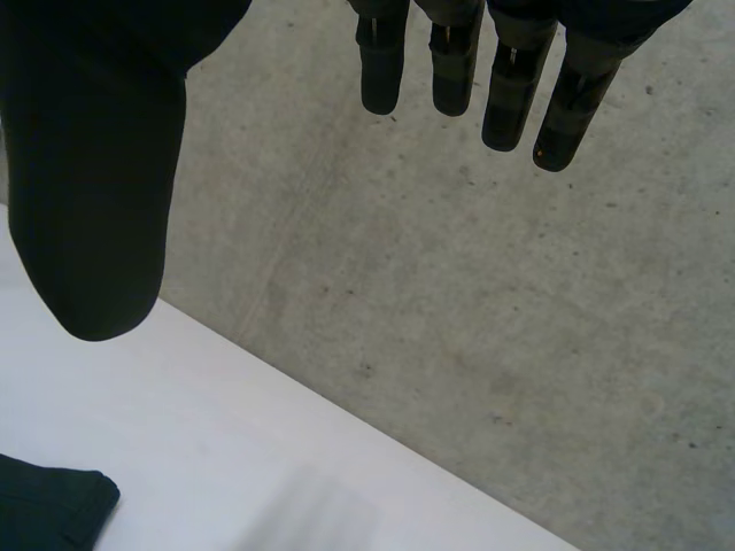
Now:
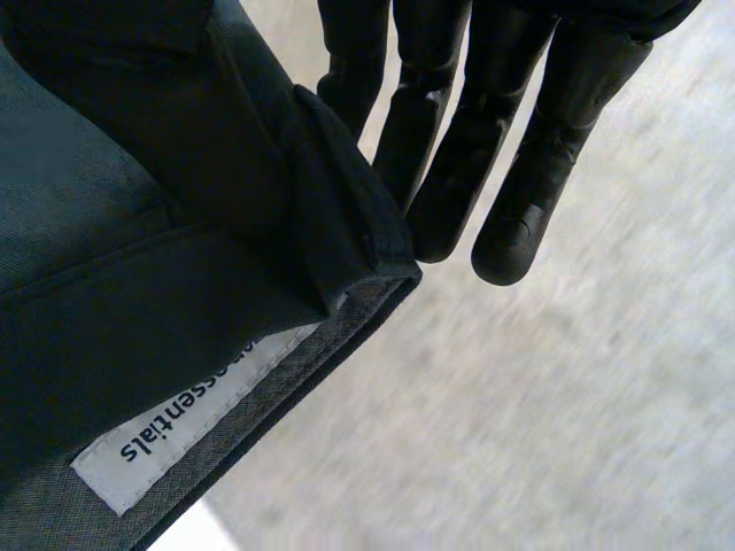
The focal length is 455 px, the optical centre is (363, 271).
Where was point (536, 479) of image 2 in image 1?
[604, 251]
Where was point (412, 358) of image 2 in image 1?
[452, 181]
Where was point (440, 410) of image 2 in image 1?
[493, 221]
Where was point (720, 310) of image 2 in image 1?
out of view
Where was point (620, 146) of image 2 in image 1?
out of view
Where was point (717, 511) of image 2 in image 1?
out of view
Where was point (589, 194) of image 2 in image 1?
out of view
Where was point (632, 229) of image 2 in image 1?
out of view
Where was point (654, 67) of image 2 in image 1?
out of view
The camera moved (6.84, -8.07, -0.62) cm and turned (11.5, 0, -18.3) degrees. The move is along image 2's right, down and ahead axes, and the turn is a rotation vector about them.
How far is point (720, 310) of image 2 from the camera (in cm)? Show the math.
Same point in image 1: out of view, so can't triangulate
Depth ≈ 59.3 cm
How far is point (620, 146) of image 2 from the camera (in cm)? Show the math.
Same point in image 1: out of view, so can't triangulate
Depth ≈ 66.0 cm
